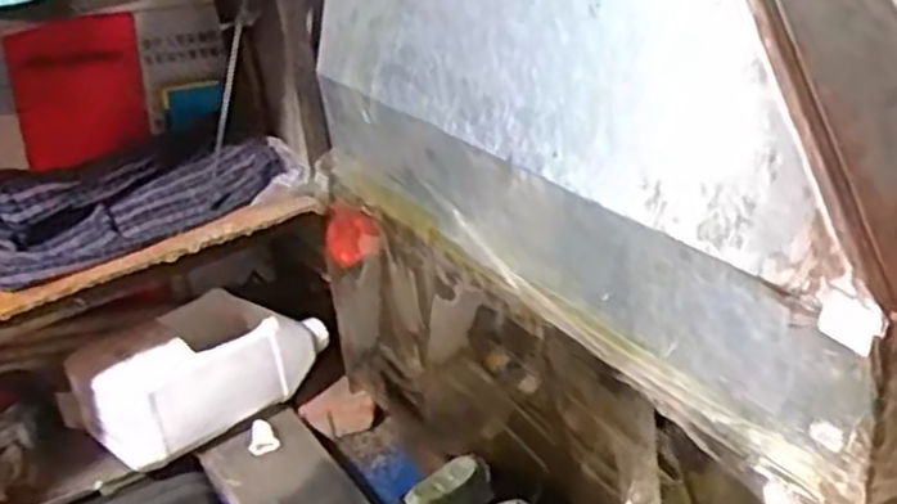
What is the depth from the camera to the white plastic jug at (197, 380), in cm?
116.2
